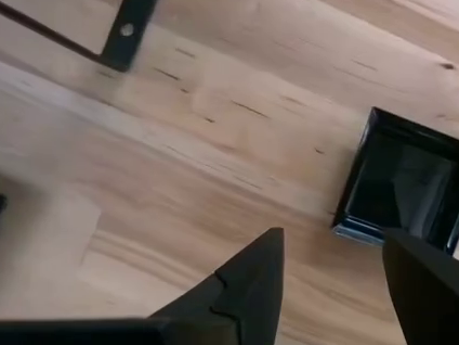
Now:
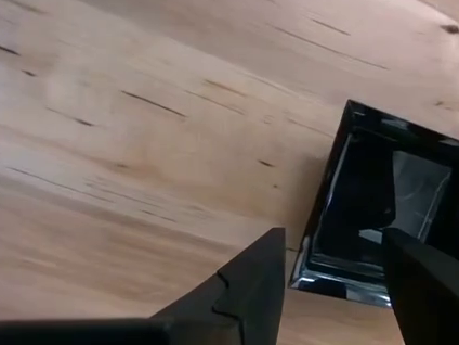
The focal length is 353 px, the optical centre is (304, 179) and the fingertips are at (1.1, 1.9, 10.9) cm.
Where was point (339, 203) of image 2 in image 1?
[366, 179]
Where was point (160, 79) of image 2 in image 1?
[256, 95]
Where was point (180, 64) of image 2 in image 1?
[269, 87]
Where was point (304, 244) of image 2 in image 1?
[339, 209]
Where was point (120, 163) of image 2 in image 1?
[227, 146]
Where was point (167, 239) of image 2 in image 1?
[250, 198]
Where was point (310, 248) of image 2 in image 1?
[344, 211]
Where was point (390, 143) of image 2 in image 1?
[403, 139]
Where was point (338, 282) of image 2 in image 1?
[365, 235]
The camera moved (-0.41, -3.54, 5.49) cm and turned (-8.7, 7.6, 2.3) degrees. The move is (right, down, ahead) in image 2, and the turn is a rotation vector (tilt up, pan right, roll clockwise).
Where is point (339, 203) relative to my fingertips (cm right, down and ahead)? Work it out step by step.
In image 1: (366, 179)
Lens distortion: small
Corrected for the turn = (366, 179) rotated by (8.7, -7.6, -2.3) degrees = (318, 124)
Disparity in y = 124 − 203 = -79 px
Pixels from centre = 124 − 179 = -55 px
Depth = (focal length × move down − pixels from centre × move ahead) ÷ disparity = (353 × (-3.54) − (-55) × 5.49) ÷ (-79) = (-1249.62 − (-301.95)) ÷ (-79) = -947.67 ÷ (-79) = 12.0 cm
Right of the camera = (x − centre x) × depth ÷ focal length = (339 − 304) × 12.0 ÷ 353 = 1.2 cm
Down from the camera = (y − centre y) × depth ÷ focal length = (203 − 179) × 12.0 ÷ 353 = 0.8 cm
Offset = (right, down, depth) − fingertips = (1.2, 0.8, 12.0) − (1.1, 1.9, 10.9) = (0.1, -1.1, 1.1) cm
Between the fingers? maybe
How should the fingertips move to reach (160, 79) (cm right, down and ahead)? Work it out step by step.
In image 1: (256, 95)
Lens distortion: small
Corrected for the turn = (256, 95) rotated by (8.7, -7.6, -2.3) degrees = (199, 35)
Disparity in y = 35 − 79 = -44 px
Pixels from centre = 35 − 179 = -144 px
Depth = (focal length × move down − pixels from centre × move ahead) ÷ disparity = (353 × (-3.54) − (-144) × 5.49) ÷ (-44) = (-1249.62 − (-790.56)) ÷ (-44) = -459.06 ÷ (-44) = 10.4 cm
Right of the camera = (x − centre x) × depth ÷ focal length = (160 − 304) × 10.4 ÷ 353 = -4.2 cm
Down from the camera = (y − centre y) × depth ÷ focal length = (79 − 179) × 10.4 ÷ 353 = -2.9 cm
Offset = (right, down, depth) − fingertips = (-4.2, -2.9, 10.4) − (1.1, 1.9, 10.9) = (-5.3, -4.8, -0.5) cm
Between the fingers? no
